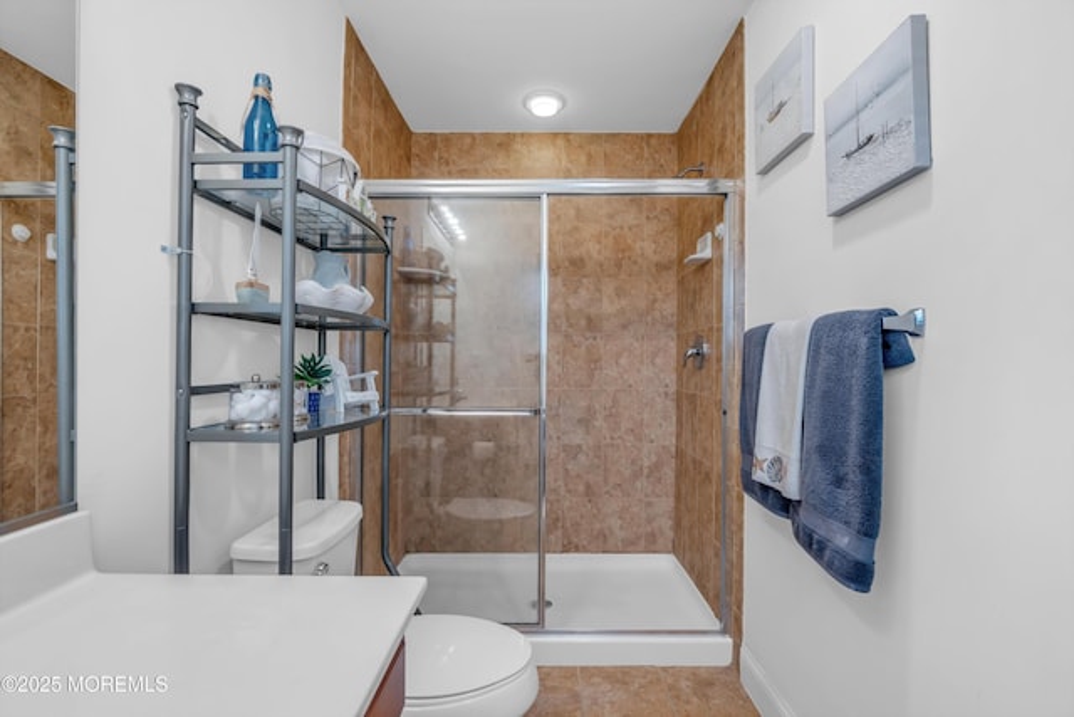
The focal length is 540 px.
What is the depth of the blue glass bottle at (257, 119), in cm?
127.6
